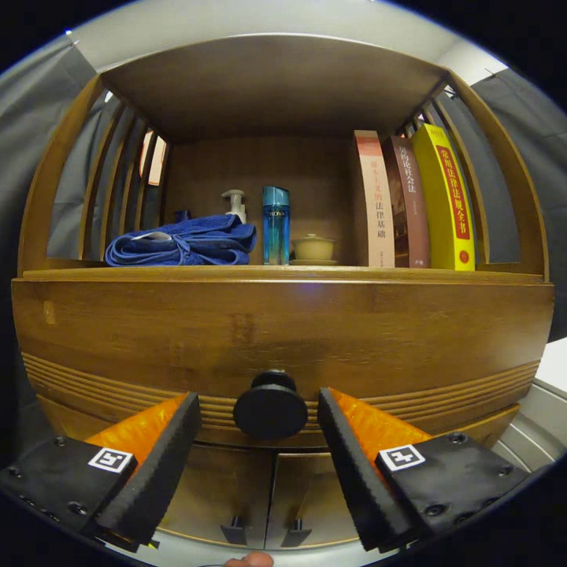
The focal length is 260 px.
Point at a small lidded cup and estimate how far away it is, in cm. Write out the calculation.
Pixel: (312, 248)
Edge pixels: (294, 249), (334, 249)
Span in pixels = 334 - 294 = 40 px
Real span ~ 8.1 cm
Depth = focal length * real span / span in pixels = 260 * 8.1 / 40 = 52.6 cm
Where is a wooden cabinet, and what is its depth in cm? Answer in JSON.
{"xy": [282, 323], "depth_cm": 17.7}
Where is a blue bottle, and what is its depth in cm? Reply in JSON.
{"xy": [276, 224], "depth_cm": 52.2}
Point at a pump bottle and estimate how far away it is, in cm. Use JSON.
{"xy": [236, 205], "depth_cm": 54.2}
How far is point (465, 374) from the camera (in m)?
0.163
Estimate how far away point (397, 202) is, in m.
0.388
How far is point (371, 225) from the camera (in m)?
0.381
